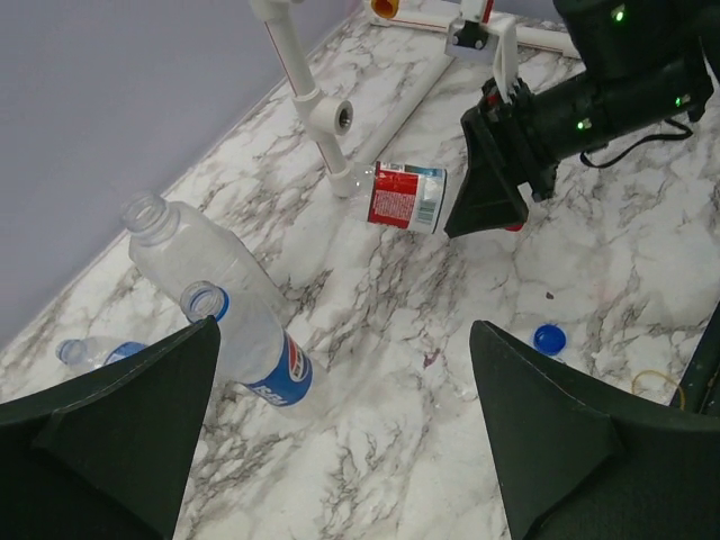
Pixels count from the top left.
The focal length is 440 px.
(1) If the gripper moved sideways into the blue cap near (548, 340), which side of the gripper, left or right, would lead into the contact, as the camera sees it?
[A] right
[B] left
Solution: A
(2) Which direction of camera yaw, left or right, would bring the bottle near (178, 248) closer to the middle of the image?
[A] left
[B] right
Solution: A
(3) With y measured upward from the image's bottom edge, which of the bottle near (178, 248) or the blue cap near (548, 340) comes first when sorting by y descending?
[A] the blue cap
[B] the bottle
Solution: B
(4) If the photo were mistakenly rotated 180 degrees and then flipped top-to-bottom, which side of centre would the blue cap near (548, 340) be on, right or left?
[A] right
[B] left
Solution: B
